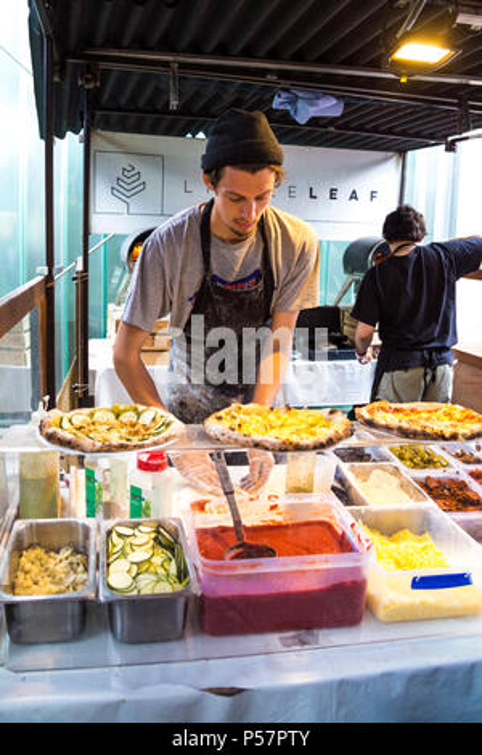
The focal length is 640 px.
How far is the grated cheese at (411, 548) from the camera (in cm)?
157.2
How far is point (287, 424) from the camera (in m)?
1.57
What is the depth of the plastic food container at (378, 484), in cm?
189.8
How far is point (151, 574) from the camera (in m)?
1.29
